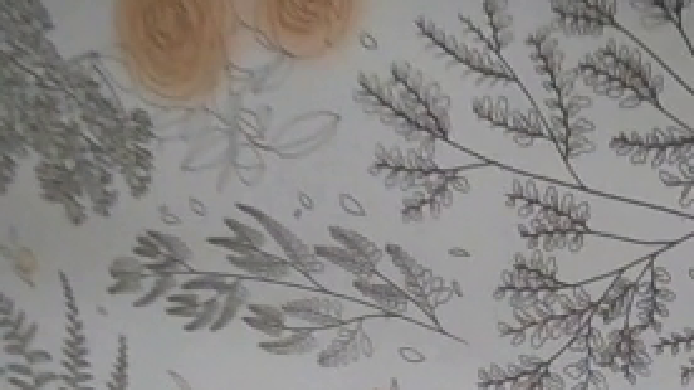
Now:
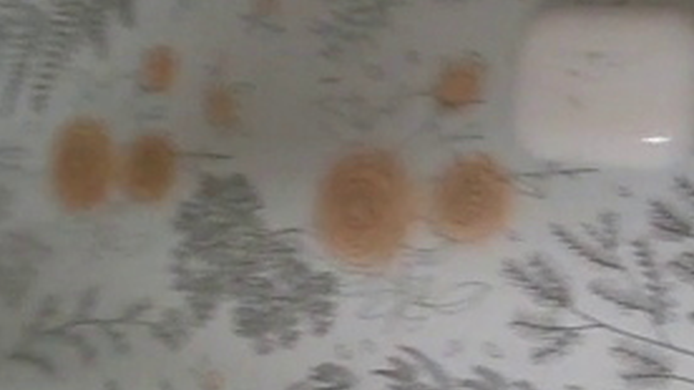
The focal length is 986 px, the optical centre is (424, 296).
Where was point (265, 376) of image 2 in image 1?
[82, 251]
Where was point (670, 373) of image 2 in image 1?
[586, 227]
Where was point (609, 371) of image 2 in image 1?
[504, 226]
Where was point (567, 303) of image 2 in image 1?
[443, 134]
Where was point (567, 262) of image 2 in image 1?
[440, 76]
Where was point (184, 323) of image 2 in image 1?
out of view
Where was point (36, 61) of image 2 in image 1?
out of view
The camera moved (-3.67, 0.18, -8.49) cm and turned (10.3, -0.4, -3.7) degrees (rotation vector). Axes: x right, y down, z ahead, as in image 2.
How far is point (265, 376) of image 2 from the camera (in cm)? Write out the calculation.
In image 1: (82, 251)
Lens distortion: small
Corrected for the turn = (82, 251) rotated by (-10.3, 0.4, 3.7) degrees = (86, 407)
Shift in x = 86 − 265 = -179 px
Pixels from centre = 86 − 424 = -338 px
Depth = (focal length × move right − pixels from centre × move ahead) ÷ shift = (986 × (-3.67) − (-338) × (-8.49)) ÷ (-179) = (-3618.62 − 2869.62) ÷ (-179) = -6488.24 ÷ (-179) = 36.2 cm
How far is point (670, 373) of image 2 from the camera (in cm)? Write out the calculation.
In image 1: (586, 227)
Lens distortion: small
Corrected for the turn = (586, 227) rotated by (-10.3, 0.4, 3.7) degrees = (592, 416)
Shift in x = 592 − 670 = -78 px
Pixels from centre = 592 − 424 = 168 px
Depth = (focal length × move right − pixels from centre × move ahead) ÷ shift = (986 × (-3.67) − 168 × (-8.49)) ÷ (-78) = (-3618.62 − (-1426.32)) ÷ (-78) = -2192.3 ÷ (-78) = 28.1 cm
